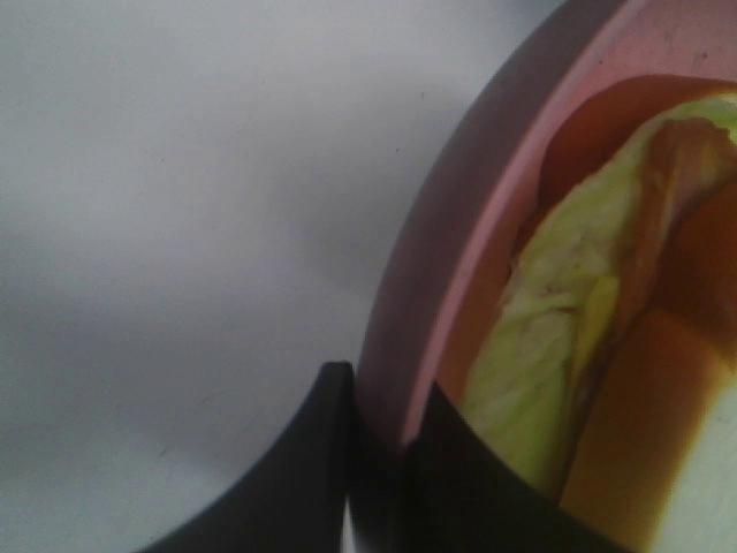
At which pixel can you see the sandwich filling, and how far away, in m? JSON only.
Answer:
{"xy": [553, 347], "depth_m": 0.108}

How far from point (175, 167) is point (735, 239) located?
172mm

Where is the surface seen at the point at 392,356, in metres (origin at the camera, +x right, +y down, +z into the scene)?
(0.004, 0.015, 0.085)

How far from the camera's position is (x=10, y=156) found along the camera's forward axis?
183 millimetres

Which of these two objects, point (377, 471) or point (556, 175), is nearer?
point (377, 471)

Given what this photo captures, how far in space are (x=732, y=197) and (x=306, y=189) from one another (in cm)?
15.5

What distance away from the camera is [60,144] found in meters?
0.189

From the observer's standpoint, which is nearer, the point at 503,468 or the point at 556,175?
the point at 503,468

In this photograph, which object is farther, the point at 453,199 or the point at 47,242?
the point at 47,242

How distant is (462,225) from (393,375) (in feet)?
0.079

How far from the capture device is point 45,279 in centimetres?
19.8

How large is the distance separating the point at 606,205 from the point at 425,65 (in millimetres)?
160

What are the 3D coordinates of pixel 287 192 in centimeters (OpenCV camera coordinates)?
(-3.2, -2.4, 23.0)

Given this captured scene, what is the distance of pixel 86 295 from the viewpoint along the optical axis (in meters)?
0.206

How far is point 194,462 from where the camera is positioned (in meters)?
0.247

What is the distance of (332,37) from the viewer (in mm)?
227

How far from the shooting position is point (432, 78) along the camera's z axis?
25.5cm

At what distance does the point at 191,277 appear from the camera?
0.222 meters
